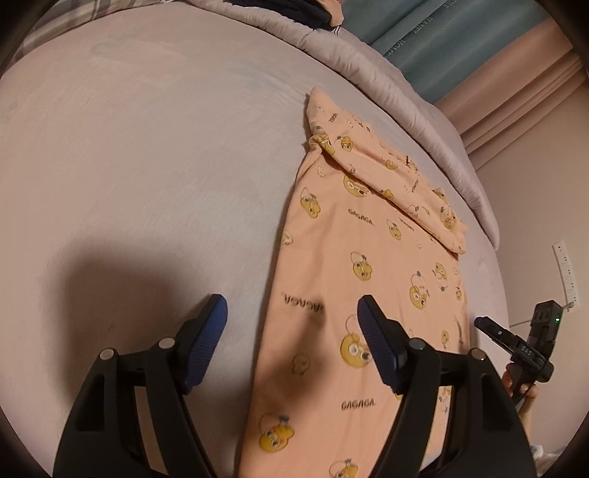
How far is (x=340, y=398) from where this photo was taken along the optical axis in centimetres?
11.3

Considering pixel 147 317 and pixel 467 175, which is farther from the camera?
pixel 467 175

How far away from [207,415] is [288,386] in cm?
4.5

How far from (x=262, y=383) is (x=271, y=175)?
0.455ft

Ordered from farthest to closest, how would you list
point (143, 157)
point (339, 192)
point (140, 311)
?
1. point (339, 192)
2. point (143, 157)
3. point (140, 311)

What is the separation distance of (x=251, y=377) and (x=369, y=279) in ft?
0.38

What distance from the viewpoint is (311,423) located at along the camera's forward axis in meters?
0.10

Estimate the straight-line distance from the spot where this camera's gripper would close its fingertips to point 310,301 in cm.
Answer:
1.0

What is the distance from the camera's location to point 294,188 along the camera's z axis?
170 millimetres

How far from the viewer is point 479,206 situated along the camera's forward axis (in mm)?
621

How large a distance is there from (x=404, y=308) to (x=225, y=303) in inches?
6.25

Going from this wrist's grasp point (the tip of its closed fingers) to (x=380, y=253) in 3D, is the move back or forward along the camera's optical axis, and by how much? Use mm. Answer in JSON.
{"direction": "forward", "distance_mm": 62}

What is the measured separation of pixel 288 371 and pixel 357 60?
1.940ft

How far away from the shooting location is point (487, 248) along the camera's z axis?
1.996 ft

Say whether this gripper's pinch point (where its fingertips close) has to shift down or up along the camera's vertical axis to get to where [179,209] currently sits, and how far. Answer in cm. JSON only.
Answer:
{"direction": "up", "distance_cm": 5.2}

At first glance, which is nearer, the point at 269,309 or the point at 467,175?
the point at 269,309

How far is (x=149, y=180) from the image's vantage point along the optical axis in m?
0.11

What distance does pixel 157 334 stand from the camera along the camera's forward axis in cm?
8.3

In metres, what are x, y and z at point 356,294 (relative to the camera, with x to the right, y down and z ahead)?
(0.045, 0.039, 0.156)

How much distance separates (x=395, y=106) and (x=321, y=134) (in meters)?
0.41

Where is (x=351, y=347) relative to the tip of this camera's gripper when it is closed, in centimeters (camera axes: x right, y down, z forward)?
(3.8, 3.5, 0.4)

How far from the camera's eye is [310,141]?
0.20 meters

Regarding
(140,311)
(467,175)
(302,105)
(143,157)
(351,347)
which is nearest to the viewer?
(140,311)

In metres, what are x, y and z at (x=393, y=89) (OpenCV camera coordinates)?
(0.248, -0.379, 0.433)

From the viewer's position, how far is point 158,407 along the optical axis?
0.135 feet

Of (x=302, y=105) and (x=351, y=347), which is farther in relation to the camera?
(x=302, y=105)

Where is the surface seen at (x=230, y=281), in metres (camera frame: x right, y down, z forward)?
(-0.034, 0.021, 0.116)
